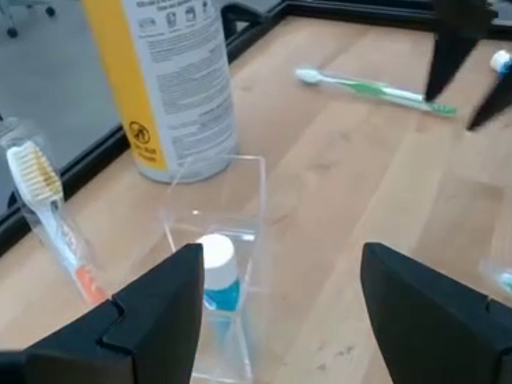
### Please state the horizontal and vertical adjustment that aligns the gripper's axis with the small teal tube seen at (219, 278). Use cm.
left by 2.1 / down by 6.9

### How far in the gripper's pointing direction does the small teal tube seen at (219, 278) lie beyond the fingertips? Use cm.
10.0

